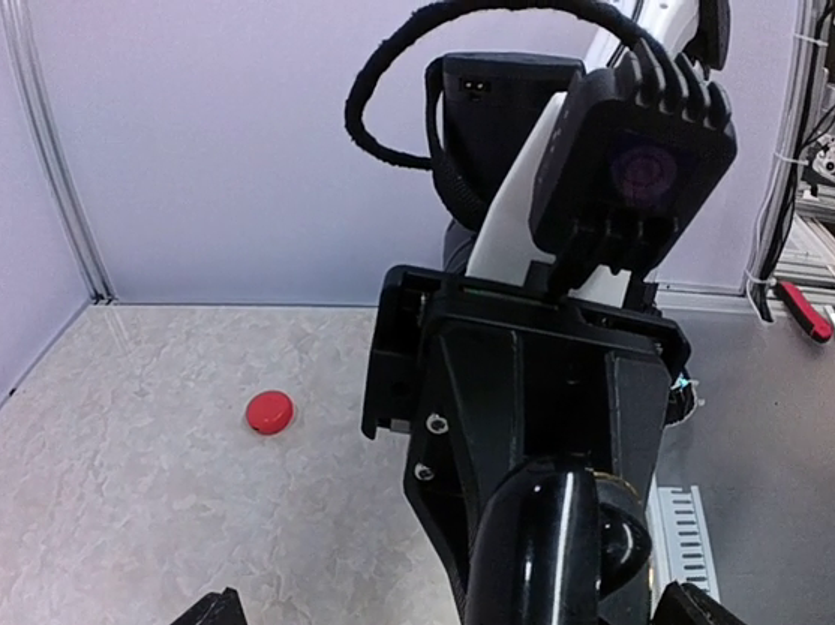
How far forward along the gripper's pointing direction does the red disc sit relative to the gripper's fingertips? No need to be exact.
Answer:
374 mm
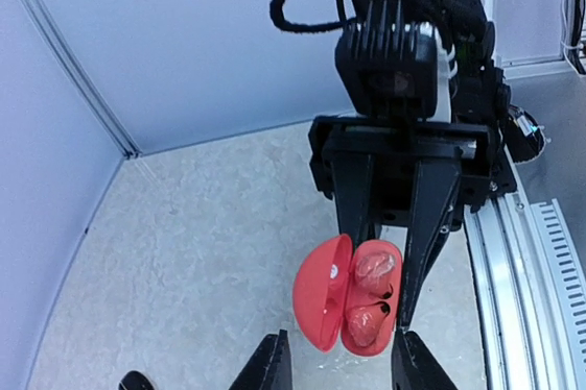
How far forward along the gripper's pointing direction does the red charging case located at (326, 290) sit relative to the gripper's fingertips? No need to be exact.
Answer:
35 mm
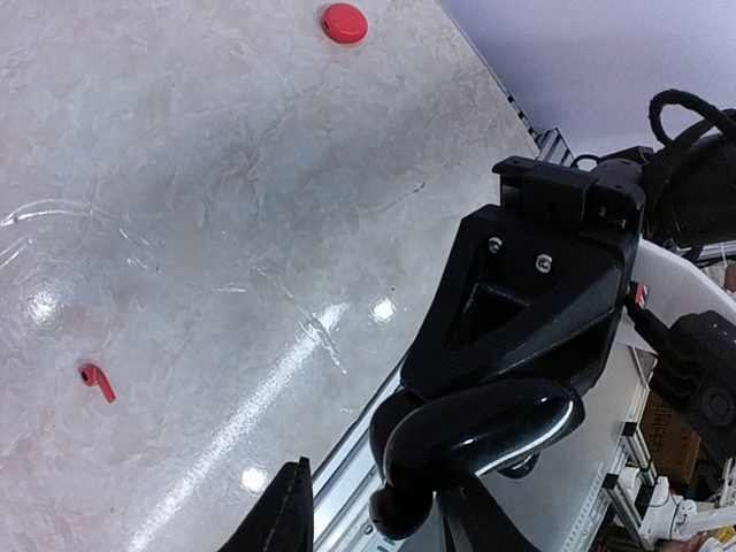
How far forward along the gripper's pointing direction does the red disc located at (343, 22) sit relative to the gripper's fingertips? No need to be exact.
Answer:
367 mm
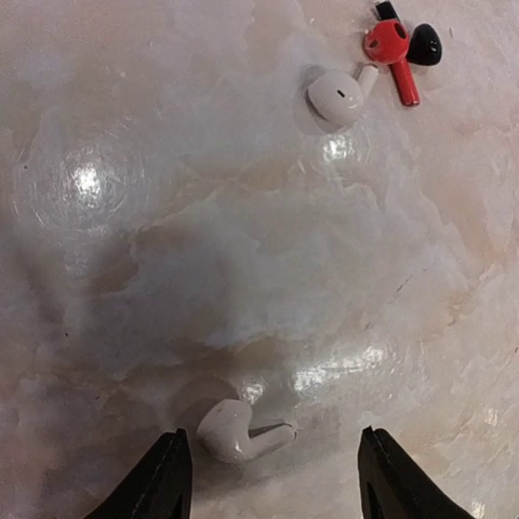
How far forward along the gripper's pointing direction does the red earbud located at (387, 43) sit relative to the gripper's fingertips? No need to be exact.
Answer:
68 mm
